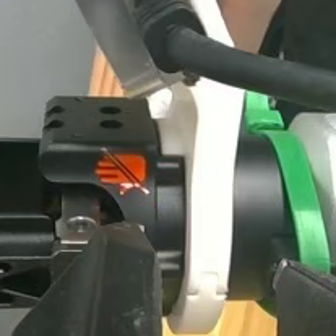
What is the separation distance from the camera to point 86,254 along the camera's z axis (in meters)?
0.084

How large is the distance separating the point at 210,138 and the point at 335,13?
2.634 feet

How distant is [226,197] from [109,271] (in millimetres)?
74

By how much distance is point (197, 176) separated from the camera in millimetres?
147

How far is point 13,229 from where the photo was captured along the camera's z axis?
140mm

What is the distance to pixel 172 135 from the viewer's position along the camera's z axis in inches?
6.10

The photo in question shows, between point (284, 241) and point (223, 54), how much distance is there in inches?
2.66

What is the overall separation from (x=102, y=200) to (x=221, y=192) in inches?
1.08

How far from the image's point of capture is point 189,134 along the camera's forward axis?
0.149 metres

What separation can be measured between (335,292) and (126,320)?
0.098ft

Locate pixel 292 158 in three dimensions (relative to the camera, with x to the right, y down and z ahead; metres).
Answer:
(0.033, -0.002, 0.170)

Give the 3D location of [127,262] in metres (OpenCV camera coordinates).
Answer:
(-0.005, 0.012, 0.082)

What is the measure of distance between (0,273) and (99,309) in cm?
7.3

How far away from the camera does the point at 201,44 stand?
11.0 centimetres

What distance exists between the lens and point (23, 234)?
14.0cm

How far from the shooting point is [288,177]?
165 mm

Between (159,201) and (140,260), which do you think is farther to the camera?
(159,201)

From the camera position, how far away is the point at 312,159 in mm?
174

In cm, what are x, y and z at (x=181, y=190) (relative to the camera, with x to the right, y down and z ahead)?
(0.3, 0.6, 15.1)
